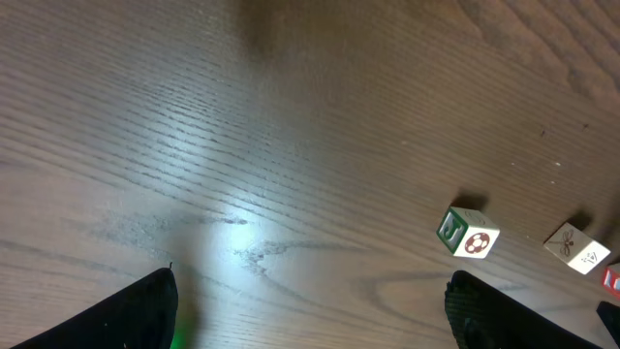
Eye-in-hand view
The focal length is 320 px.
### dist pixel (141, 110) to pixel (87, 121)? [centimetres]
3.3

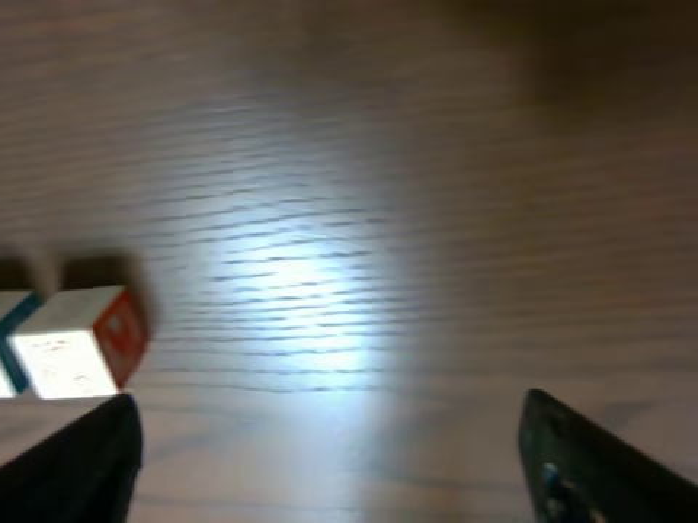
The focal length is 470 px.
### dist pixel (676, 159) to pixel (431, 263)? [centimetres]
8.2

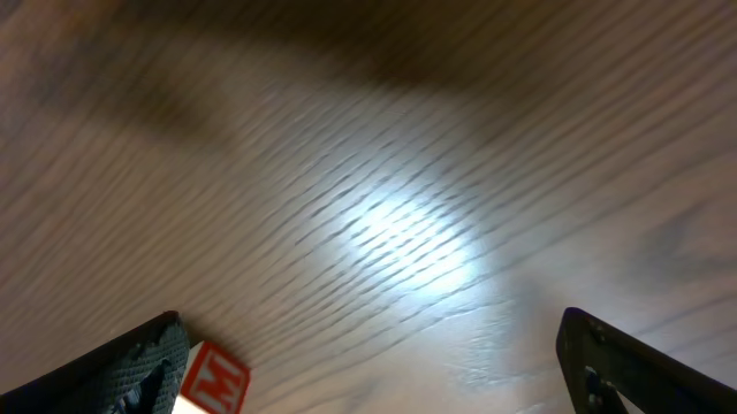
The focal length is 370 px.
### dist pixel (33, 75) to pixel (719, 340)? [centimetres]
29.9

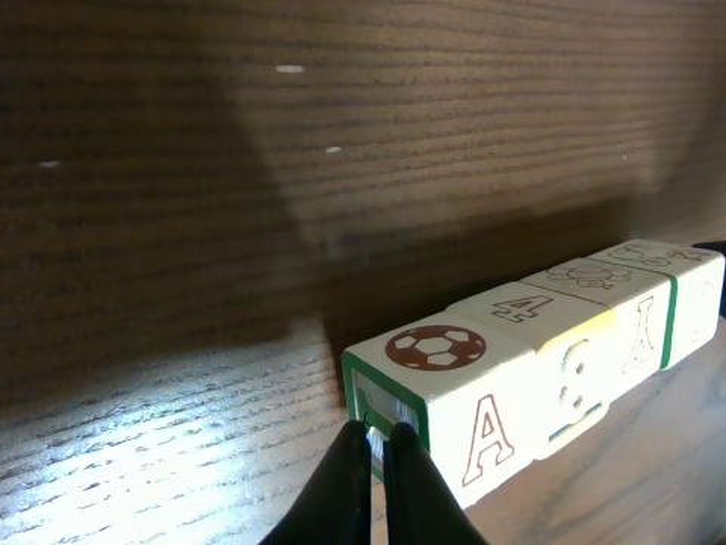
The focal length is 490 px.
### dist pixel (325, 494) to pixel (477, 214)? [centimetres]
8.7

